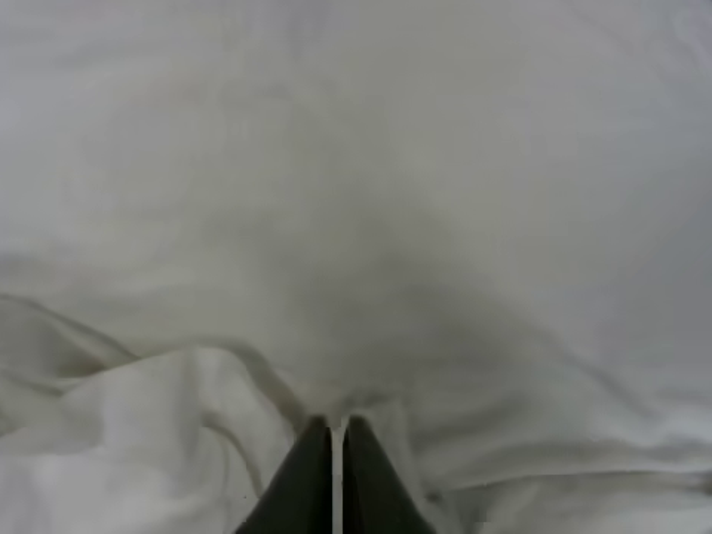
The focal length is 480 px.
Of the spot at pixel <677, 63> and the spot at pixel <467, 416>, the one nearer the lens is the spot at pixel <467, 416>.
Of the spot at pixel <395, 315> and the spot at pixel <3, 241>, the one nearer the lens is the spot at pixel <3, 241>.
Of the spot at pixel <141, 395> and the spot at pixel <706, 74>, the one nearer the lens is the spot at pixel <141, 395>.
